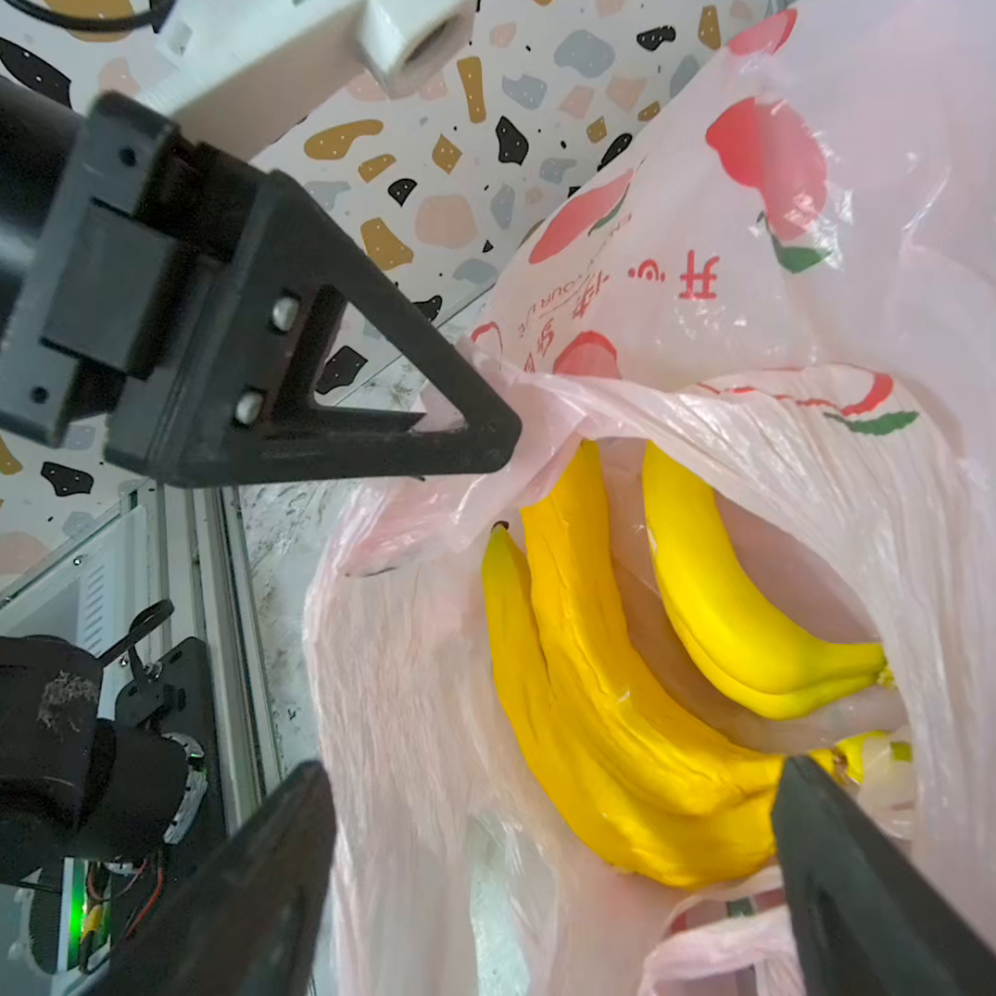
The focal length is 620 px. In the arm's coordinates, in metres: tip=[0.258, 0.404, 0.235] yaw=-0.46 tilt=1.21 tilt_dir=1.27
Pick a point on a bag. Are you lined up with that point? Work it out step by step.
Bag: at (825, 187)
Going straight down, the gripper lands at: (760, 931)
Error right in the image ≈ 0.084 m
Error up in the image ≈ 0.186 m
Image right, in the arm's axes = (cos(yaw), sin(yaw)) = (cos(-0.46), sin(-0.46)) = (0.896, -0.444)
Image up, in the arm's axes = (-sin(yaw), cos(yaw)) = (0.444, 0.896)
Move = error right * image right + error up * image up = 0.084 * (0.896, -0.444) + 0.186 * (0.444, 0.896) = (0.158, 0.129) m
New position = tip + move = (0.258, 0.404) + (0.158, 0.129) = (0.416, 0.533) m
Distance to move = sqrt(0.158^2 + 0.129^2) = 0.204 m
Lined up (within 0.02 m)? 0.204 >= 0.02, so no
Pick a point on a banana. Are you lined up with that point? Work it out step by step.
Banana: at (764, 661)
Going straight down, the gripper lands at: (760, 931)
Error right in the image ≈ 0.024 m
Error up in the image ≈ 0.081 m
Image right, in the arm's axes = (cos(yaw), sin(yaw)) = (cos(-0.46), sin(-0.46)) = (0.896, -0.444)
Image up, in the arm's axes = (-sin(yaw), cos(yaw)) = (0.444, 0.896)
Move = error right * image right + error up * image up = 0.024 * (0.896, -0.444) + 0.081 * (0.444, 0.896) = (0.057, 0.062) m
New position = tip + move = (0.258, 0.404) + (0.057, 0.062) = (0.315, 0.466) m
Distance to move = sqrt(0.057^2 + 0.062^2) = 0.084 m
Lined up (within 0.02 m)? 0.084 >= 0.02, so no
